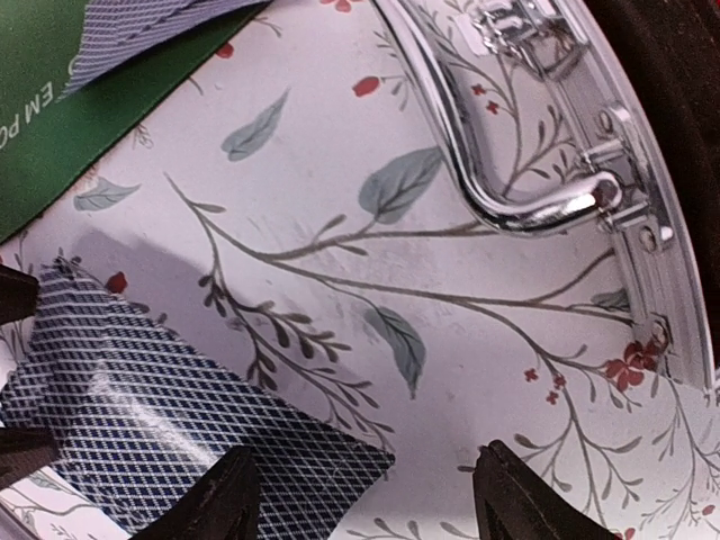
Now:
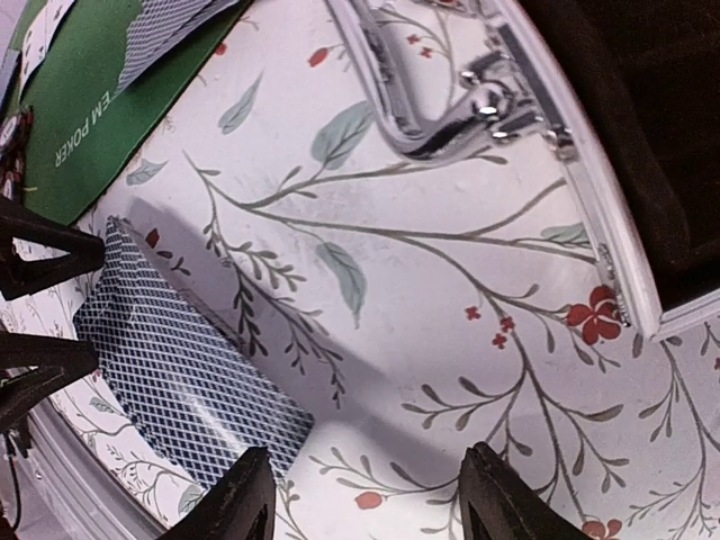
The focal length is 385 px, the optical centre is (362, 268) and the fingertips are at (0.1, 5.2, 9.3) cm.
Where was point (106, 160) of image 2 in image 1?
[45, 173]
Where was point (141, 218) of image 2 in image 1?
[97, 256]
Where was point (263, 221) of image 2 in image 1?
[291, 277]
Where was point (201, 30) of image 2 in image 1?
[204, 26]
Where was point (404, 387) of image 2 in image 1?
[460, 450]
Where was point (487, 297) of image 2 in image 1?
[544, 359]
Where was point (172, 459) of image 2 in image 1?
out of view
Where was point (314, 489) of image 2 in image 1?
out of view
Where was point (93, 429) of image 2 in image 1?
[31, 505]
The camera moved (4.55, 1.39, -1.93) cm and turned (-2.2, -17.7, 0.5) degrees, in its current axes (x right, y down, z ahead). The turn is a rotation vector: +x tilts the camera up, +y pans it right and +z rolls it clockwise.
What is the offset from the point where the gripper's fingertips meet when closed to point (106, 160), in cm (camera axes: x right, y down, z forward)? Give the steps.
In image 1: (45, 173)
Lens distortion: too large to triangulate
Depth by eye ≈ 15.8 cm
Right of the camera ≈ -12.8 cm
Down from the camera ≈ -5.4 cm
From the fingertips = (right, down, depth) - fingertips = (-12.8, -5.4, 15.8) - (0.1, 5.2, 9.3) = (-12.9, -10.6, 6.5) cm
Would closing now pinch that exact spot? no
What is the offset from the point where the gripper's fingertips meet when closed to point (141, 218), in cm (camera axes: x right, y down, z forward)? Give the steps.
In image 1: (97, 256)
Lens distortion: noticeable, but triangulation still works here
Without the rotation = (97, 256) rotated by (2.2, 17.7, -0.5) degrees = (245, 245)
Shift in x = 245 - 141 = 104 px
Pixels from centre = 245 - 362 = -117 px
Depth = (focal length · move right - pixels from centre · move ahead) / shift = (385 · 4.55 - (-117) · (-1.93)) / 104 = (1751.75 - 225.81) / 104 = 1525.94 / 104 = 14.7 cm
Right of the camera ≈ -9.6 cm
Down from the camera ≈ -2.1 cm
From the fingertips = (right, down, depth) - fingertips = (-9.6, -2.1, 14.7) - (0.1, 5.2, 9.3) = (-9.7, -7.3, 5.4) cm
Would closing now pinch that exact spot? no
